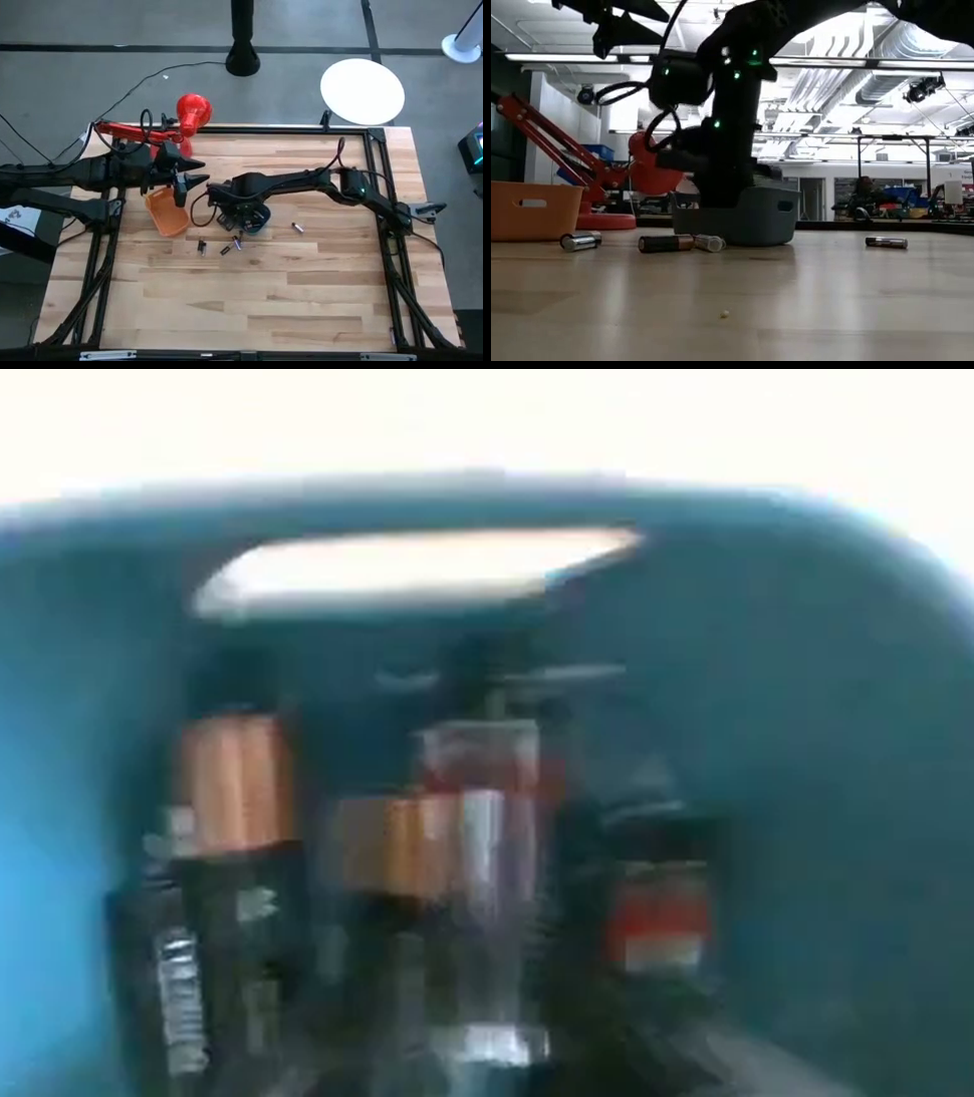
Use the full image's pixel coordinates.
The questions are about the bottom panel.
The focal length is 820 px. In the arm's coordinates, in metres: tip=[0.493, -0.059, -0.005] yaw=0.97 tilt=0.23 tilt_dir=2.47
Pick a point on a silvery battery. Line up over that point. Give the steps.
Silvery battery: at (478, 984)
Spot straight below the gripper: (472, 942)
Gap right in the image ≈ 0.001 m
Gap up in the image ≈ -0.007 m
Image right, in the arm's axes = (cos(yaw), sin(yaw)) = (cos(0.97), sin(0.97)) = (0.565, 0.825)
Image up, in the arm's axes = (-sin(yaw), cos(yaw)) = (-0.825, 0.565)
Move = gap right × image right + gap up × image up = 0.001 × (0.565, 0.825) + (-0.007) × (-0.825, 0.565) = (0.006, -0.003) m
Goal = tip + move = (0.493, -0.059) + (0.006, -0.003) = (0.499, -0.062) m
Distance to move = √(0.006² + (-0.003)²) = 0.007 m
Lined up to begin with (within 0.02 m)? 0.007 < 0.02, so yes
